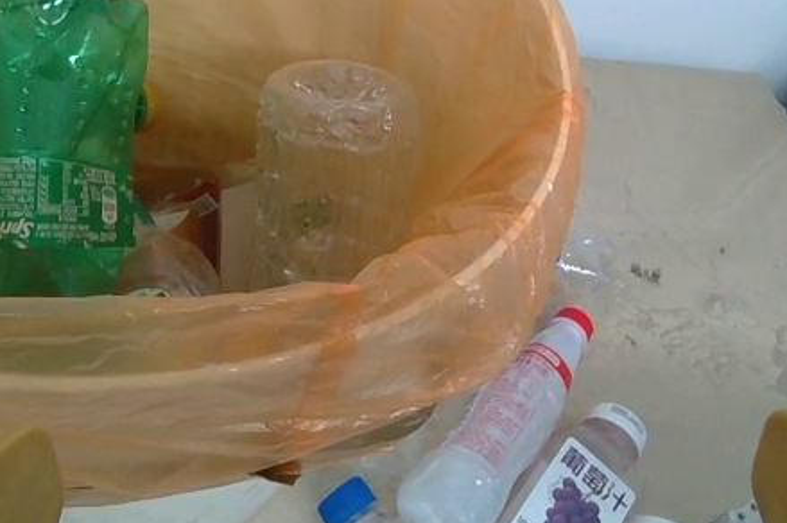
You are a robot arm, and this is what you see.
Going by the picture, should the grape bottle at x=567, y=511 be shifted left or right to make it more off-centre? right
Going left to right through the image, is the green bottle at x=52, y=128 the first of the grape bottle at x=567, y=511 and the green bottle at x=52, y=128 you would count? yes
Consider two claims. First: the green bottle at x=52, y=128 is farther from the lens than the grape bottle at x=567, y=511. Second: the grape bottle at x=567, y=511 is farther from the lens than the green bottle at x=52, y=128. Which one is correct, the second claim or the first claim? the second claim
